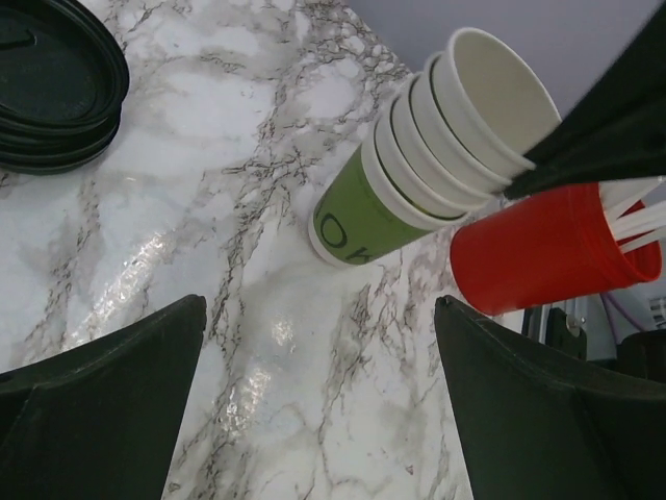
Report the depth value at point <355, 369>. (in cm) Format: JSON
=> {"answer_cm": 32.8}
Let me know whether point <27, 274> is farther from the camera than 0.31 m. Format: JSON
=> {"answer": false}
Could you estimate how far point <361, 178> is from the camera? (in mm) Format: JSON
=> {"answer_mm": 256}
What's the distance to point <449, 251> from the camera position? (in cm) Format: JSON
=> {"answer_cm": 44.0}
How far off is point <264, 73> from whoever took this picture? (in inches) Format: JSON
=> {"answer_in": 14.6}
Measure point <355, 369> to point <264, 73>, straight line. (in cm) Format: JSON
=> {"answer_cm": 27.3}
